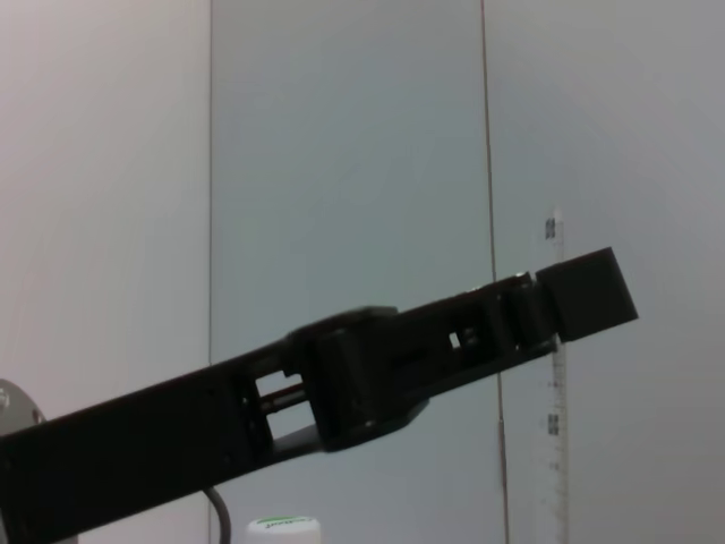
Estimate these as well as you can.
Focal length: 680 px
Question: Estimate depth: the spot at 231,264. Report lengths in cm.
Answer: 80.7 cm

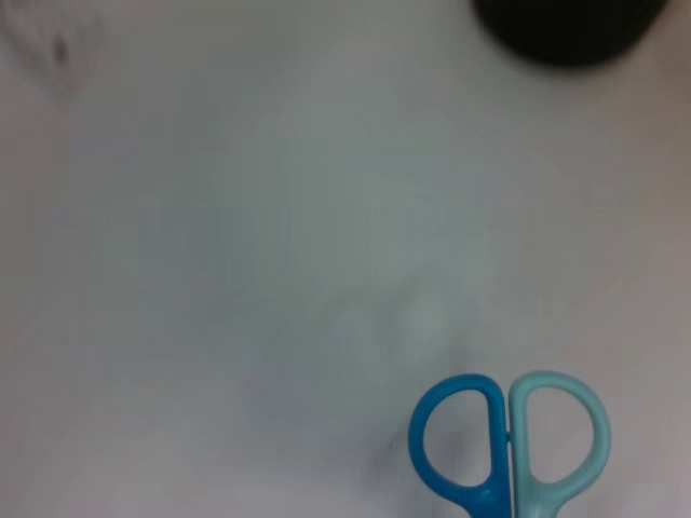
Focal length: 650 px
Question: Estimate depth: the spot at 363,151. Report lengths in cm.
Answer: 26.5 cm

